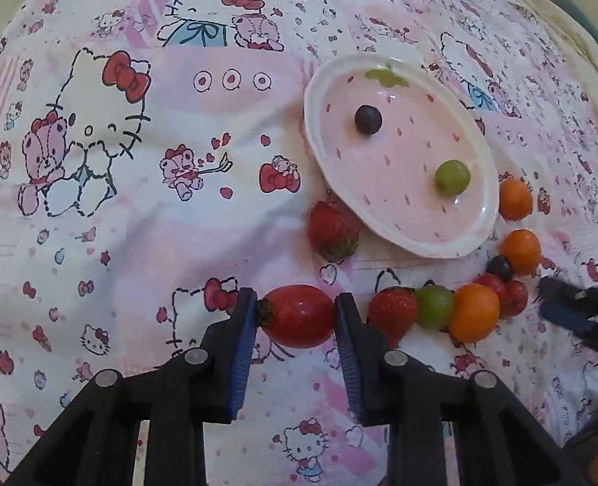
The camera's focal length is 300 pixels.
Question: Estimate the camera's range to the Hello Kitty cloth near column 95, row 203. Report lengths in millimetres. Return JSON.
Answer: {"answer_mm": 155}

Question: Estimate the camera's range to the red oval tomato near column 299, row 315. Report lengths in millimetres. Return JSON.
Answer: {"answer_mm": 114}

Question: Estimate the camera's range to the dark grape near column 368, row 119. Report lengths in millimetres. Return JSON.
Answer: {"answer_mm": 229}

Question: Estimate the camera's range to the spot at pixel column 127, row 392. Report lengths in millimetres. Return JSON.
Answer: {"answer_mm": 64}

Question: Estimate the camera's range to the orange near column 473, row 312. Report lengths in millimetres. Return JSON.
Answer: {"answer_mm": 183}

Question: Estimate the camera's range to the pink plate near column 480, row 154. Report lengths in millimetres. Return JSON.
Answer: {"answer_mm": 257}

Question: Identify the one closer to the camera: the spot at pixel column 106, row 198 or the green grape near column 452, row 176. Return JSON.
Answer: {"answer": "spot at pixel column 106, row 198"}

